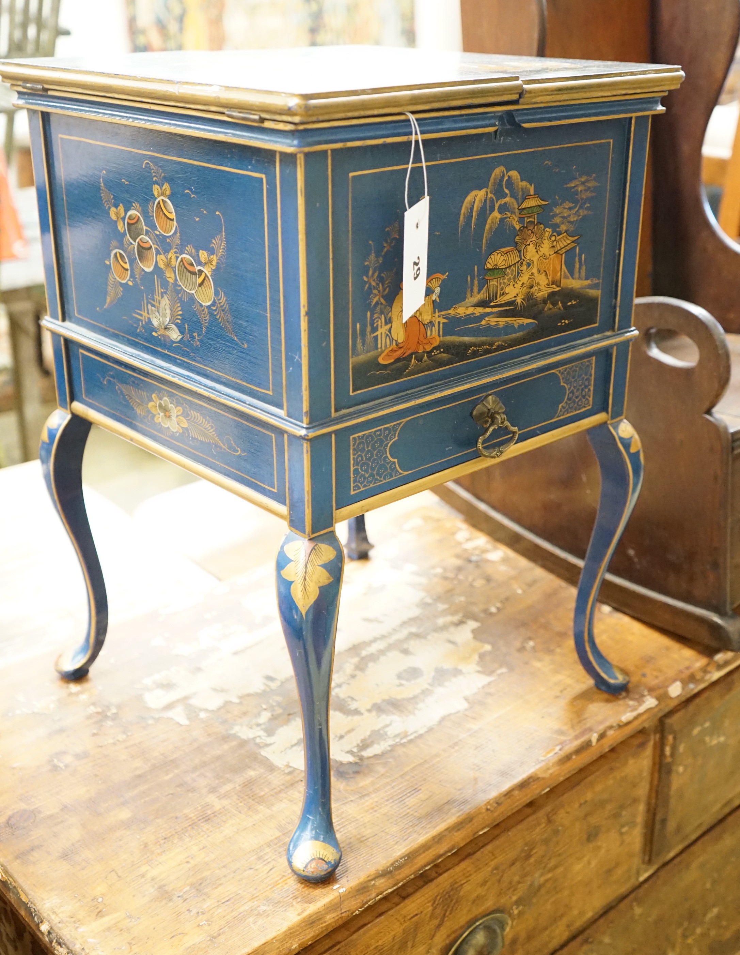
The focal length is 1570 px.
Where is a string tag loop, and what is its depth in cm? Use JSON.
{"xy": [416, 235], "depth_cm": 104.2}
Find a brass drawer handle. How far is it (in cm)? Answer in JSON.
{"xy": [491, 422], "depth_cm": 116.4}
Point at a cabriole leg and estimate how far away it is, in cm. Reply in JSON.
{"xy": [313, 686], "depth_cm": 109.2}
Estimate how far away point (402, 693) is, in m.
1.34
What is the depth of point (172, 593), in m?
1.51
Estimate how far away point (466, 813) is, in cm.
119.4
